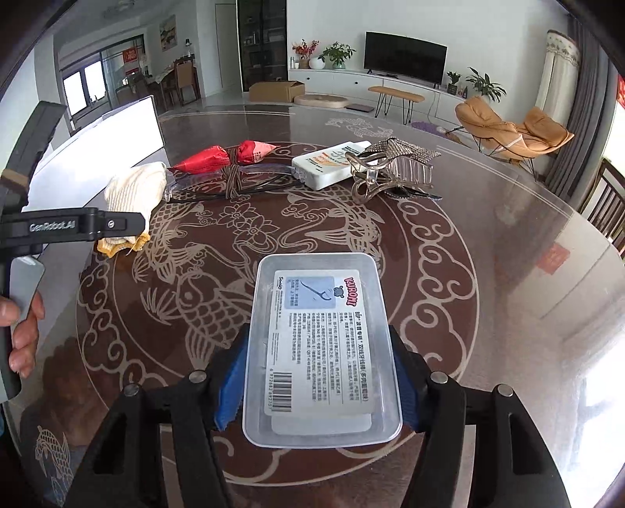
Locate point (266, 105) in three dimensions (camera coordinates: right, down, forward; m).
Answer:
(-0.113, -0.366, 0.444)

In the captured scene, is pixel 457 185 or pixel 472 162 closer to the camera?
pixel 457 185

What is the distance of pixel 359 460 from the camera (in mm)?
86

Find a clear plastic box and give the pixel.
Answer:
(320, 344)

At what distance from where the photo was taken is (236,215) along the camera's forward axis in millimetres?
191

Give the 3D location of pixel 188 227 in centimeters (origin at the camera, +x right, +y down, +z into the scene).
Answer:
(-11.1, -3.5, 18.4)

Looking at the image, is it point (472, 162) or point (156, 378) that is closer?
point (156, 378)

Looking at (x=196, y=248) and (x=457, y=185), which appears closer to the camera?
(x=196, y=248)

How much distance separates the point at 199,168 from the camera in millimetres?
216

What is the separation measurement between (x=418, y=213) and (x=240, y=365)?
187 mm

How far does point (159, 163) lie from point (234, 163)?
3.40 inches

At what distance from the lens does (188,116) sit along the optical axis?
45.9cm

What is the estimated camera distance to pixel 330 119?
0.362 m

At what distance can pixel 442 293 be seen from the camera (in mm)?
145

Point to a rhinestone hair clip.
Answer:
(390,176)

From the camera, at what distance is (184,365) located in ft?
0.371

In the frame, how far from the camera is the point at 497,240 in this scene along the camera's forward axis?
18.1 cm

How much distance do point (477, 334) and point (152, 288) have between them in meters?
0.225

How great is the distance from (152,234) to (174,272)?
0.061 m

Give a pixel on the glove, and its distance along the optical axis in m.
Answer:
(133, 191), 0.160 m
